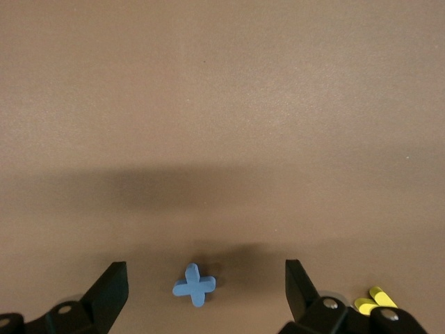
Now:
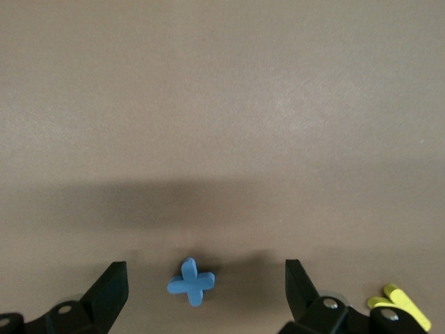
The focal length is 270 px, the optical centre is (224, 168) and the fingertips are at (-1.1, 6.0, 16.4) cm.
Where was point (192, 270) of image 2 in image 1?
[195, 274]
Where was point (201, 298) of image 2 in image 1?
[204, 300]
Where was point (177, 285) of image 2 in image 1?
[181, 288]
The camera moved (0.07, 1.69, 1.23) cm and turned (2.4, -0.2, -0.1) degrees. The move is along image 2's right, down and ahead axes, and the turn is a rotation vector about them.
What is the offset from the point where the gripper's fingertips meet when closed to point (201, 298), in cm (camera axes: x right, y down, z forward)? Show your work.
Match in image 1: (204, 300)
Lens distortion: small
Corrected for the turn = (204, 300) rotated by (-2.4, 0.2, 0.1) degrees = (204, 314)
Parallax in y = 314 − 298 = 16 px
Pixels from centre = 314 − 168 = 146 px
Depth = (focal length × move down − pixels from centre × move ahead) ÷ parallax = (270 × 1.69 − 146 × 1.23) ÷ 16 = (456.3 − 179.58) ÷ 16 = 276.72 ÷ 16 = 17.3 cm
Right of the camera = (x − centre x) × depth ÷ focal length = (201 − 224) × 17.3 ÷ 270 = -1.5 cm
Down from the camera = (y − centre y) × depth ÷ focal length = (298 − 168) × 17.3 ÷ 270 = 8.3 cm
From the fingertips = (right, down, depth) − fingertips = (-1.5, 8.3, 17.3) − (-1.1, 6.0, 16.4) = (-0.4, 2.3, 0.9) cm
Between the fingers? no
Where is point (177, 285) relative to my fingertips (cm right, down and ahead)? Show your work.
Match in image 1: (181, 288)
Lens distortion: small
Corrected for the turn = (181, 288) rotated by (-2.4, 0.2, 0.1) degrees = (181, 302)
Parallax in y = 302 − 285 = 17 px
Pixels from centre = 302 − 168 = 134 px
Depth = (focal length × move down − pixels from centre × move ahead) ÷ parallax = (270 × 1.69 − 134 × 1.23) ÷ 17 = (456.3 − 164.82) ÷ 17 = 291.48 ÷ 17 = 17.1 cm
Right of the camera = (x − centre x) × depth ÷ focal length = (177 − 224) × 17.1 ÷ 270 = -3.0 cm
Down from the camera = (y − centre y) × depth ÷ focal length = (285 − 168) × 17.1 ÷ 270 = 7.4 cm
From the fingertips = (right, down, depth) − fingertips = (-3.0, 7.4, 17.1) − (-1.1, 6.0, 16.4) = (-1.9, 1.4, 0.7) cm
Between the fingers? maybe
